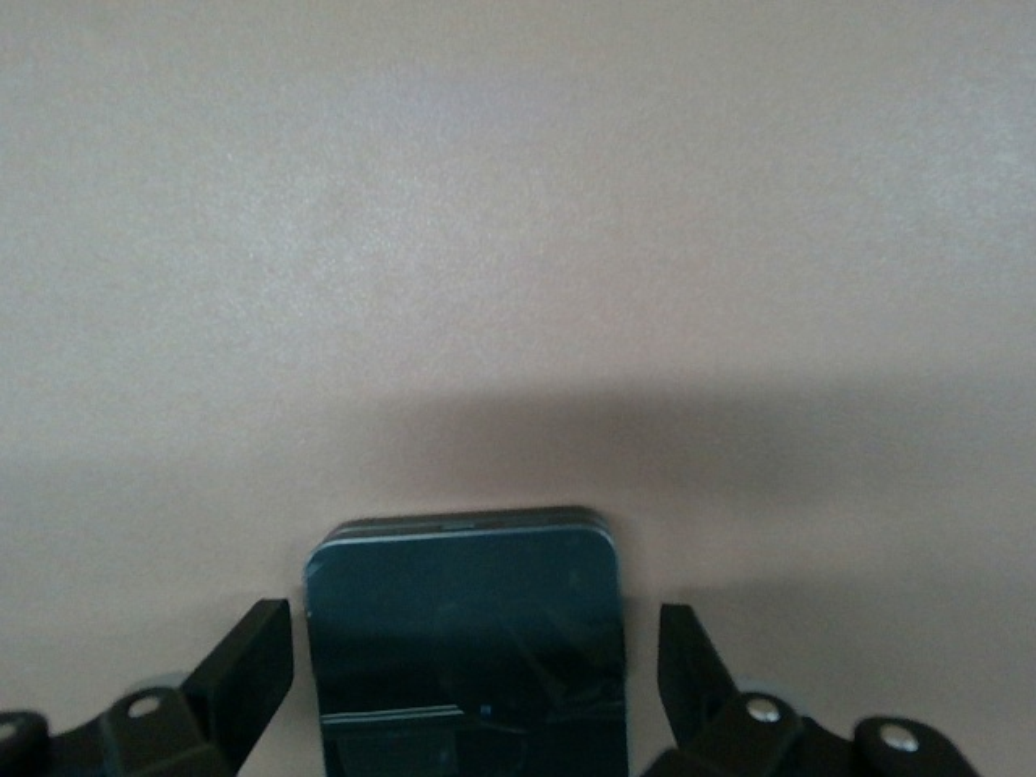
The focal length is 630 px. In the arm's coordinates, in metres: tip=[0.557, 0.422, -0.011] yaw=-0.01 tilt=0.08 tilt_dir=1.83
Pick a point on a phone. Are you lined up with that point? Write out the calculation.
Phone: pixel (470, 648)
Going straight down, the gripper lands at: (480, 619)
Offset right in the picture ~ -0.001 m
Offset up in the picture ~ 0.001 m
Picture right, in the arm's axes = (cos(yaw), sin(yaw)) = (cos(-0.01), sin(-0.01)) = (1.000, -0.010)
Picture up, in the arm's axes = (-sin(yaw), cos(yaw)) = (0.010, 1.000)
Move = offset right * picture right + offset up * picture up = -0.001 * (1.000, -0.010) + 0.001 * (0.010, 1.000) = (-0.001, 0.001) m
New position = tip + move = (0.557, 0.422) + (-0.001, 0.001) = (0.556, 0.423) m
Distance to move = sqrt((-0.001)**2 + 0.001**2) = 0.001 m
Lined up (within 0.02 m)? 0.001 < 0.02, so yes
